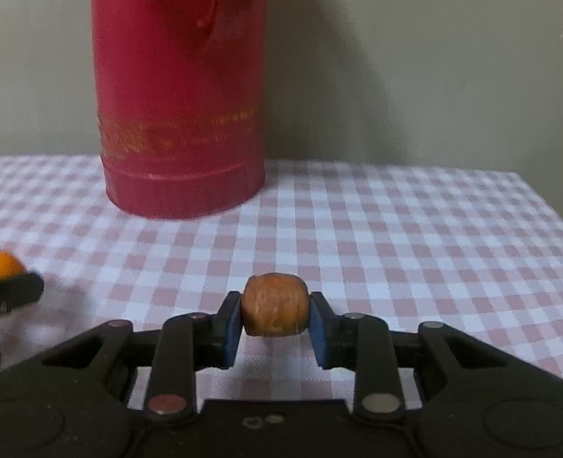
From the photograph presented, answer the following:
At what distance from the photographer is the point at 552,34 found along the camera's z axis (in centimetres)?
30.6

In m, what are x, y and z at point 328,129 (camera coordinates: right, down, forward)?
(0.053, -0.110, 0.392)

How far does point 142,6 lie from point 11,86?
0.315 m

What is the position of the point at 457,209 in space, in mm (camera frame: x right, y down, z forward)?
(168, -17, 319)

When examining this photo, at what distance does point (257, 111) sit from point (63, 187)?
20.6 centimetres

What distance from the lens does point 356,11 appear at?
1.046ft

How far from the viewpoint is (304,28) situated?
0.331 m

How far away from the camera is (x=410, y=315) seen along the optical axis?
0.209 metres

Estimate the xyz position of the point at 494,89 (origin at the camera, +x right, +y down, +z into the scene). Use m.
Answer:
(0.255, -0.162, 0.355)

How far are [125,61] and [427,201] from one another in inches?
11.29

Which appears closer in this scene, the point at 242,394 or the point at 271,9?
the point at 242,394

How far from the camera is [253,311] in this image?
13.4 centimetres

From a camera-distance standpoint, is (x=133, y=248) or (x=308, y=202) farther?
(x=308, y=202)

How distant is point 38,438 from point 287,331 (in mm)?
103

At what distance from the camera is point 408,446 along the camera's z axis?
0.156 ft

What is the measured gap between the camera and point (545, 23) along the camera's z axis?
0.300 m

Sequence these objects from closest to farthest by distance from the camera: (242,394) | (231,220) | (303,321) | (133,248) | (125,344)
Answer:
(125,344)
(303,321)
(242,394)
(133,248)
(231,220)

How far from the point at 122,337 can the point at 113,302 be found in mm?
137

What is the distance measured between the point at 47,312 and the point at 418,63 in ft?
1.340

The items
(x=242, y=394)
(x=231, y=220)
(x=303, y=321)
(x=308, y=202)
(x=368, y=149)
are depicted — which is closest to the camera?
(x=303, y=321)

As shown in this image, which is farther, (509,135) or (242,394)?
(509,135)

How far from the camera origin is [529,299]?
0.217 metres

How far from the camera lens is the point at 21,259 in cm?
22.3
